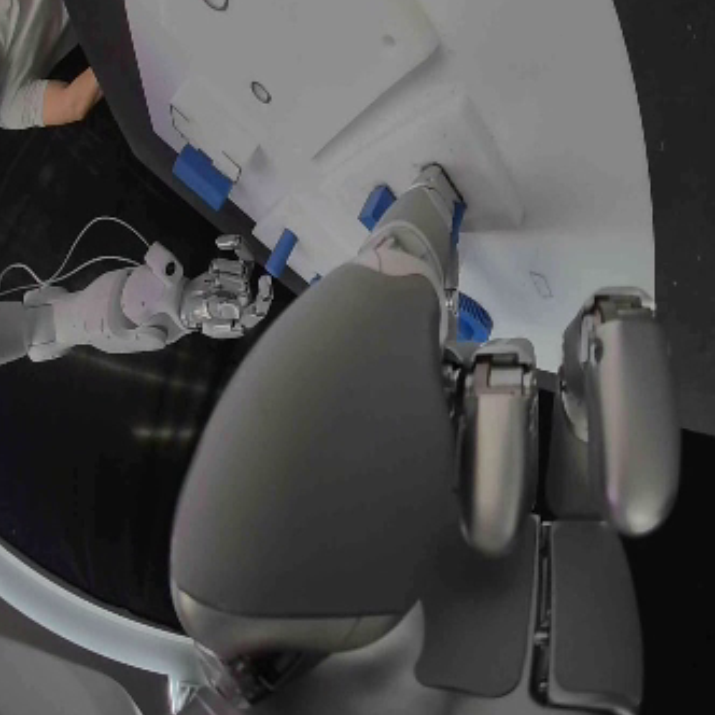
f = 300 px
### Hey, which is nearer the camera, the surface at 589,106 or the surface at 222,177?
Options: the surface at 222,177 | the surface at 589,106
the surface at 589,106

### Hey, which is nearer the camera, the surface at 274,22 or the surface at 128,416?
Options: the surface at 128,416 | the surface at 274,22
the surface at 274,22

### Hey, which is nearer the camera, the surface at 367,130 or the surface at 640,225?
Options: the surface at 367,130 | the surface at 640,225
the surface at 640,225

